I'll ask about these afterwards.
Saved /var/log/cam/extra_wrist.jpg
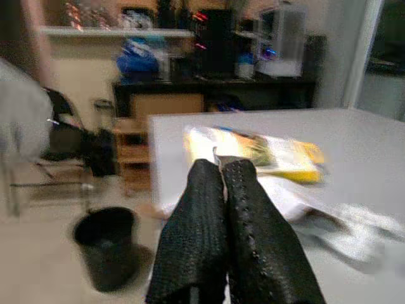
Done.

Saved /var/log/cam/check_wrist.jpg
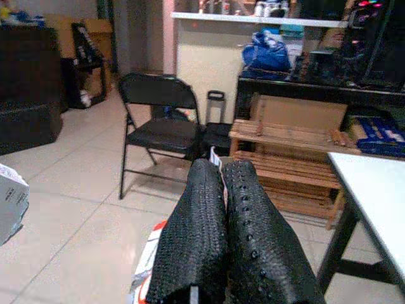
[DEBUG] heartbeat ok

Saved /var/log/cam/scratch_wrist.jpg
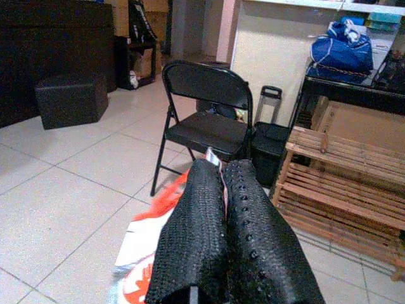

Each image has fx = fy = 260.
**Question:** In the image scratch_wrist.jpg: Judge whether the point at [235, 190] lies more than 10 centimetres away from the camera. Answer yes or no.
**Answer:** no

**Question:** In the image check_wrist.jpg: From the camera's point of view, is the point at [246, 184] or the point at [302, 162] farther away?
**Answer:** point at [302, 162]

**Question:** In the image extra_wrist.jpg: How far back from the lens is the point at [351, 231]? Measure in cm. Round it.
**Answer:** 29

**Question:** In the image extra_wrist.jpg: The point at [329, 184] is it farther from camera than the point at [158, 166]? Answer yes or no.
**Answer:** no

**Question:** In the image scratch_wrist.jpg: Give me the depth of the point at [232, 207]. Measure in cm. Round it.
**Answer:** 7

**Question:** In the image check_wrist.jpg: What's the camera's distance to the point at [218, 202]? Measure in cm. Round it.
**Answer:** 7

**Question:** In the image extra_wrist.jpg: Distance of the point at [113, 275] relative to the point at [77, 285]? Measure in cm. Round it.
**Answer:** 15

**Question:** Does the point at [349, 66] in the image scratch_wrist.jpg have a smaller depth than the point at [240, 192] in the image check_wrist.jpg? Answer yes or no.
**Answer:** no

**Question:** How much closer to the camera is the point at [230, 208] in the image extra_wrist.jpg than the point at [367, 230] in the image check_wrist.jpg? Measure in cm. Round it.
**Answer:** 29

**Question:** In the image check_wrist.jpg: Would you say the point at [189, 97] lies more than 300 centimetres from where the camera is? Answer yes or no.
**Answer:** no

